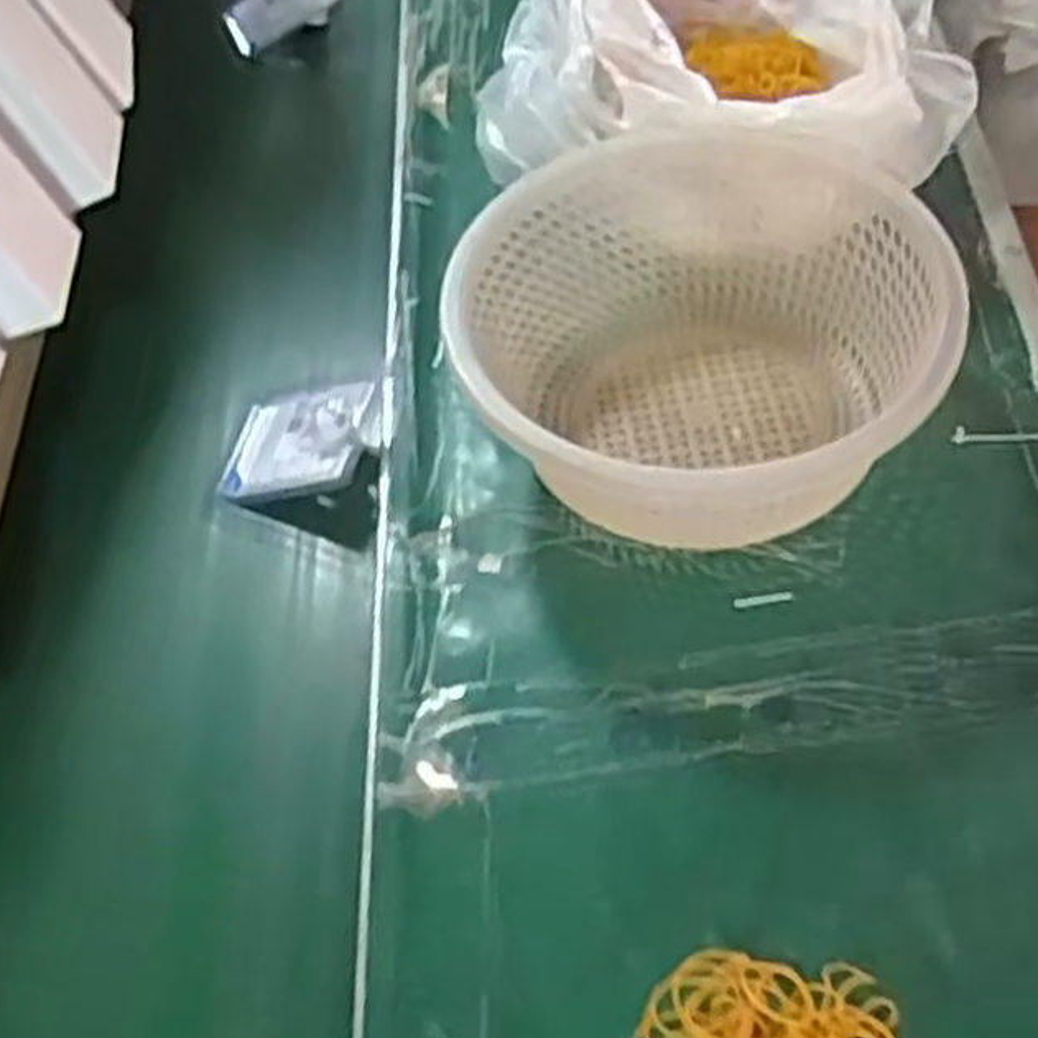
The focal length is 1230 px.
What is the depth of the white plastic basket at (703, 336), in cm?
69.9
